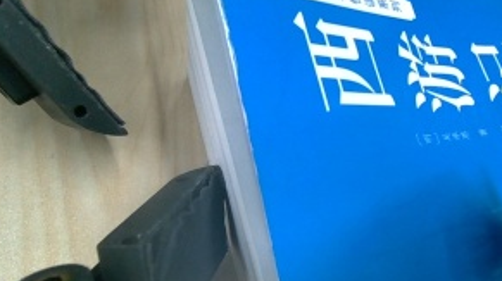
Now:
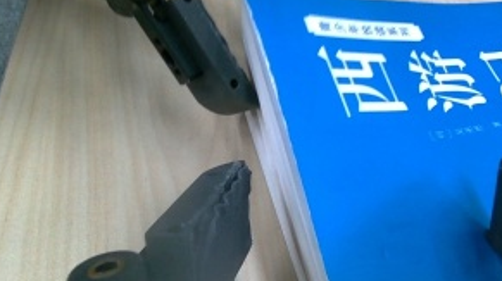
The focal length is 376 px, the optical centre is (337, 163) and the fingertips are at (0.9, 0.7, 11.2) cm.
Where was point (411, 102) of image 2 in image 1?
[398, 96]
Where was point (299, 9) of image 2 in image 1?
out of view
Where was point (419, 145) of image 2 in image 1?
[404, 150]
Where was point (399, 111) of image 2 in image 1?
[385, 106]
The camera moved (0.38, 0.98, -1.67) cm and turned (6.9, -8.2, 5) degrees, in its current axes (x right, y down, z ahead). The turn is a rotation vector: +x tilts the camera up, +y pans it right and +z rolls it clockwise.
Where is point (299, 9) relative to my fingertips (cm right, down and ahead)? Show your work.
Same point in image 1: out of view, so can't triangulate
Depth by eye ≈ 10.7 cm
Right of the camera = (x - centre x) × depth / focal length = (299 - 337) × 10.7 / 376 = -1.1 cm
Down from the camera = (y - centre y) × depth / focal length = (9 - 163) × 10.7 / 376 = -4.4 cm
Offset = (right, down, depth) - fingertips = (-1.1, -4.4, 10.7) - (0.9, 0.7, 11.2) = (-2.0, -5.1, -0.5) cm
Would closing now pinch that exact spot? no
